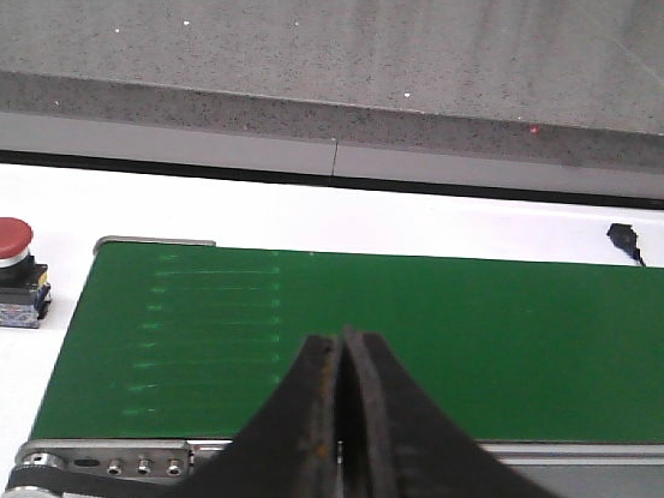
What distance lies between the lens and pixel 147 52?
1.910ft

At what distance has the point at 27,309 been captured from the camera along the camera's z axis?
421 millimetres

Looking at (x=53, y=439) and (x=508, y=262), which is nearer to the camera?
(x=53, y=439)

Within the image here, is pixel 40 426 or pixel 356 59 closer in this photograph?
pixel 40 426

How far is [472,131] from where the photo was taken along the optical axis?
22.74 inches

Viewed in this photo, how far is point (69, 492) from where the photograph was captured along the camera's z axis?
279mm

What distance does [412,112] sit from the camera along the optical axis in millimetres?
561

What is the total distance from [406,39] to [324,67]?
0.486 feet

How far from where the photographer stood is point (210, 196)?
58.0 centimetres

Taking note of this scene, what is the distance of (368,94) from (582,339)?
0.309 m

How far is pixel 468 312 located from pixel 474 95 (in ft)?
0.957

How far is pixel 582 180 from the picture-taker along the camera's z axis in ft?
2.048

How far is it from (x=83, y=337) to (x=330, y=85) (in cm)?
34.6

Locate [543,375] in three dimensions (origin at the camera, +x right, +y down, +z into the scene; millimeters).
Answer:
(129, 77, 364)

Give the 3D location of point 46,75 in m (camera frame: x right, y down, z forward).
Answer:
(-0.250, -0.152, 0.523)

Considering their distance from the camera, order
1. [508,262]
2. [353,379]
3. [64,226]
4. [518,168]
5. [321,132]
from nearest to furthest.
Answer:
1. [353,379]
2. [508,262]
3. [64,226]
4. [321,132]
5. [518,168]

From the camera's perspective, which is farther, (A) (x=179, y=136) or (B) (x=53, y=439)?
(A) (x=179, y=136)

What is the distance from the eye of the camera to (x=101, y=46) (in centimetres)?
57.8

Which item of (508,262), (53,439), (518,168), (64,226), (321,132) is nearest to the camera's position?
(53,439)

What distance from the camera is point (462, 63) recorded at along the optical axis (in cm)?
66.7

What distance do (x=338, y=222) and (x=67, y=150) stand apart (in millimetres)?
273

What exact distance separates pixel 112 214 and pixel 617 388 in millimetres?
429

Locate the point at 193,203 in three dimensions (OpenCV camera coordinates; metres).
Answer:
(-0.132, -0.044, 0.567)
